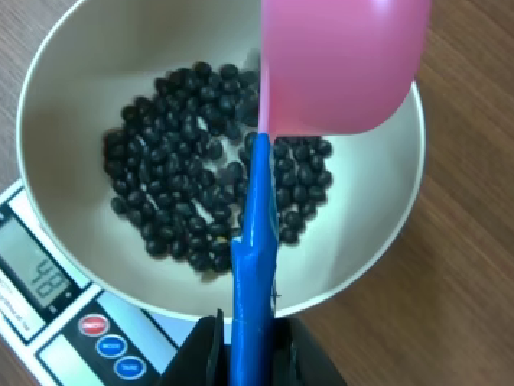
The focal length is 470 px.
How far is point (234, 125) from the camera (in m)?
0.254
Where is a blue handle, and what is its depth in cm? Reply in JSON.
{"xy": [256, 247], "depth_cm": 8.1}
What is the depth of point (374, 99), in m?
0.112
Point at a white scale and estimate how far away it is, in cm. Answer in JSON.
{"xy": [96, 347], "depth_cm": 23.7}
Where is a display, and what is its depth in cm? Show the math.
Location: (32, 265)
Edges: (1, 228), (57, 296)
Span in pixels = √((57 - 1)² + (296 - 228)²) = 88 px
Real span ≈ 4.9 cm
Distance from the camera = focal length · real span / span in pixels = 470 · 4.9 / 88 = 26.2 cm
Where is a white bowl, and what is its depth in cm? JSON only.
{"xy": [166, 16], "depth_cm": 24.0}
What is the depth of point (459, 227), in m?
0.292
